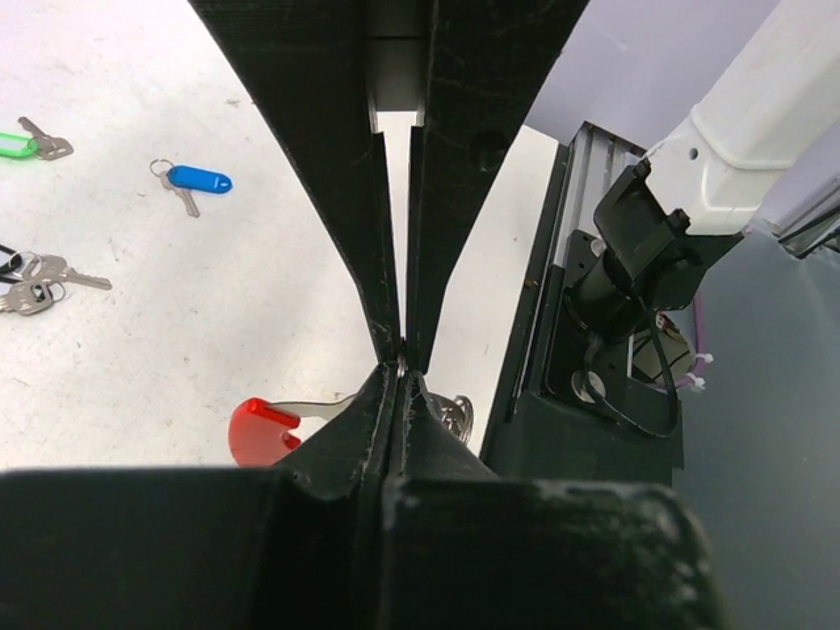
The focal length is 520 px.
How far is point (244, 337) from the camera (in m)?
0.359
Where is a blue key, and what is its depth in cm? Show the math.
Pixel: (190, 177)
Opposite edges: (167, 173), (231, 186)
Apparent size = sqrt((231 - 167)^2 + (186 - 173)^2) = 65 px
Actual size: about 5.0 cm
Depth = focal length * actual size / apparent size = 520 * 5.0 / 65 = 40.0 cm
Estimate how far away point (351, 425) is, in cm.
9.9
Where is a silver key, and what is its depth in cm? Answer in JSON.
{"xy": [28, 298], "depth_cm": 32.7}
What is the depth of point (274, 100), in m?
0.086
